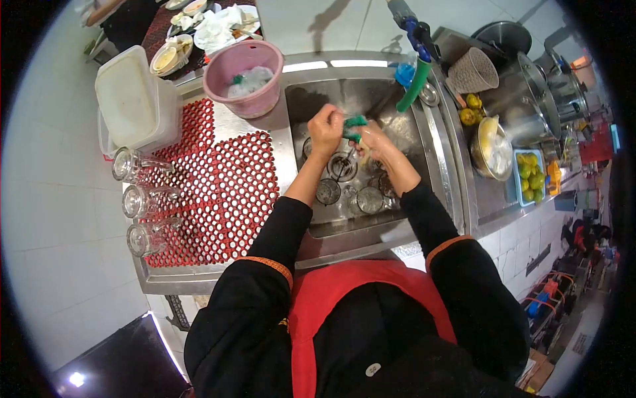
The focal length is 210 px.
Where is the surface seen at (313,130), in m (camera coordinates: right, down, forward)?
(-0.001, -0.139, 0.391)

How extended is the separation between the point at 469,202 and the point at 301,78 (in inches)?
22.76

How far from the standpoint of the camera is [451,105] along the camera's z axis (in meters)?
0.46

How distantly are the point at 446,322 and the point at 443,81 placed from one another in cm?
62.5

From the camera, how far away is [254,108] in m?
0.39

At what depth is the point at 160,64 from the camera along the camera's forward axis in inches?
16.29

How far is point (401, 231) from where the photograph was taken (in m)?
0.48

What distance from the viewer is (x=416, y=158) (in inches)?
21.72

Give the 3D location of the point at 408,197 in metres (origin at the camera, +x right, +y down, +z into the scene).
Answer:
(0.179, -0.004, 0.359)

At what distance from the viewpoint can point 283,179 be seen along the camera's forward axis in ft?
1.53

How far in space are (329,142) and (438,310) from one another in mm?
335

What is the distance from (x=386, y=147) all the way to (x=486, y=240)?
1774 millimetres

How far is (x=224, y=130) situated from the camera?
0.46m

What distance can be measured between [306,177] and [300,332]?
0.27 metres

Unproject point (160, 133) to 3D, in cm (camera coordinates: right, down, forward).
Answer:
(-34.3, -15.0, 34.4)

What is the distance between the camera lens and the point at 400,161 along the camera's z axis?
1.184 feet

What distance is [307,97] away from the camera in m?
0.59

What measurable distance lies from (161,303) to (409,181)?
1981mm
